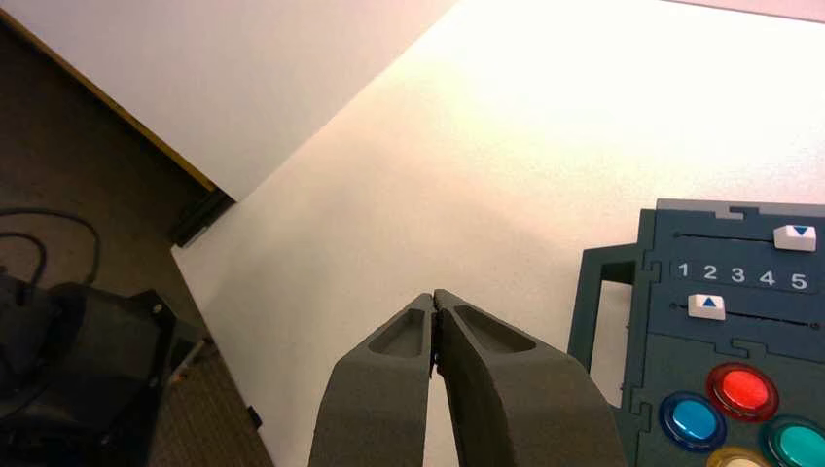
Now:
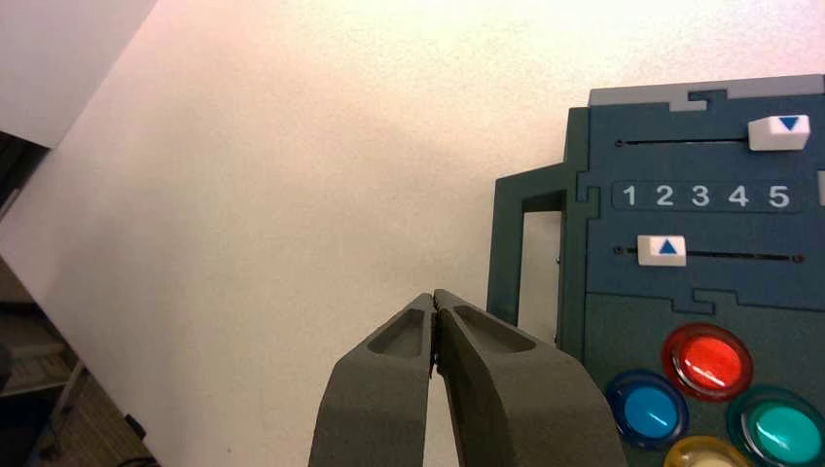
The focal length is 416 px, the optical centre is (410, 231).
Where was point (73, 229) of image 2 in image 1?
[239, 260]
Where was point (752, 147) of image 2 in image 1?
[776, 246]
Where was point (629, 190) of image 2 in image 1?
[683, 266]
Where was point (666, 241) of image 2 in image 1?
[708, 298]
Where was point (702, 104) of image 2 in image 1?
[740, 215]
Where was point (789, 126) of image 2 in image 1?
[800, 232]
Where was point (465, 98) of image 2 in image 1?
[559, 203]
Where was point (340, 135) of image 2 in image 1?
[457, 218]
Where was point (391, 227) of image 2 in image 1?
[490, 288]
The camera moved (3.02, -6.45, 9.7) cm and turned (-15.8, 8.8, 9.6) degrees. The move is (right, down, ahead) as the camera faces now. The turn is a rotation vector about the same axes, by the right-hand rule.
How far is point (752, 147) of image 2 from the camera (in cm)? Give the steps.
Match in image 1: (776, 246)
Lens distortion: small
Corrected for the turn = (776, 246) rotated by (15.8, -8.8, -9.6) degrees = (677, 81)
Shift in x = 677 − 752 = -75 px
Pixels from centre = 677 − 410 = 267 px
Depth = (focal length × move right − pixels from centre × move ahead) / shift = (416 × 3.02 − 267 × 9.7) / (-75) = (1256.32 − 2589.9) / (-75) = -1333.58 / (-75) = 17.8 cm
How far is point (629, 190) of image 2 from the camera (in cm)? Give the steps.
Match in image 1: (683, 266)
Lens distortion: small
Corrected for the turn = (683, 266) rotated by (15.8, -8.8, -9.6) degrees = (598, 114)
Shift in y = 114 − 190 = -76 px
Pixels from centre = 114 − 231 = -117 px
Depth = (focal length × move down − pixels from centre × move ahead) / shift = (416 × (-6.45) − (-117) × 9.7) / (-76) = (-2683.2 − (-1134.9)) / (-76) = -1548.3 / (-76) = 20.4 cm
